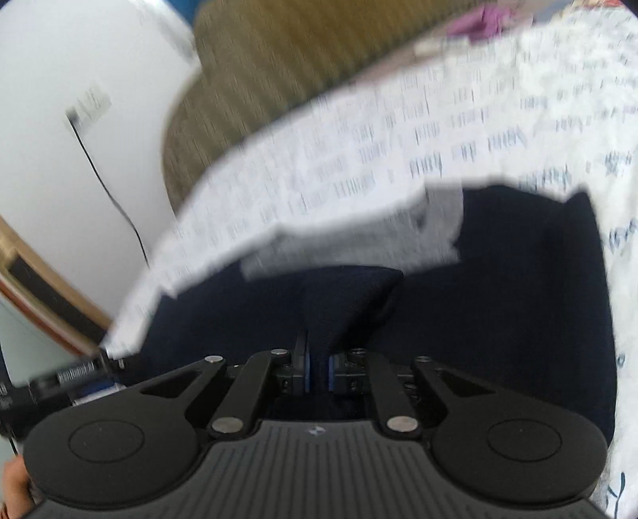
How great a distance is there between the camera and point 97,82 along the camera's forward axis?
2.037 ft

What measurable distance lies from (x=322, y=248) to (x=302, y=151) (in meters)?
0.261

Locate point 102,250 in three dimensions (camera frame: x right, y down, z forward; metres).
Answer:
(-0.718, -0.064, 0.807)

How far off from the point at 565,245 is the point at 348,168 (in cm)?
25.2

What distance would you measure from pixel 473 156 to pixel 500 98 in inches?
4.72

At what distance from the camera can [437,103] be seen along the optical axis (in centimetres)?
30.5

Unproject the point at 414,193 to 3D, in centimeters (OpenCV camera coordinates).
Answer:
(8.1, -6.3, 23.0)

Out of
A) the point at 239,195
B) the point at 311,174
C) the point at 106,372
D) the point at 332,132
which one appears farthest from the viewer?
the point at 239,195

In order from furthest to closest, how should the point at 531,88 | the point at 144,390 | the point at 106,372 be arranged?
the point at 531,88 → the point at 106,372 → the point at 144,390

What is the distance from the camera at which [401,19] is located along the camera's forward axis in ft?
2.896

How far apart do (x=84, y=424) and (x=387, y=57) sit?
123.8cm

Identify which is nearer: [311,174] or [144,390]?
[144,390]

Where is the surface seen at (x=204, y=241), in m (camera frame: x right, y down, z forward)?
(-0.175, -0.043, 0.440)

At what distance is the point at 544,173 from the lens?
6.24 inches

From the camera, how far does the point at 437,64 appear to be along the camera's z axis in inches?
15.78

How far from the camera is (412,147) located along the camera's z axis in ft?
0.901

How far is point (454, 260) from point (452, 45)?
0.732 metres

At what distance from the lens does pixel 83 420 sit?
45mm

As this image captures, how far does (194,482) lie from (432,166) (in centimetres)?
26.6

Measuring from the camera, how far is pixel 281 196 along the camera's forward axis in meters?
0.376

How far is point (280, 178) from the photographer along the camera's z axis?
424 mm

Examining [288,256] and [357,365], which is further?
[288,256]

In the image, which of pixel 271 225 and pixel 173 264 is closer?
pixel 271 225
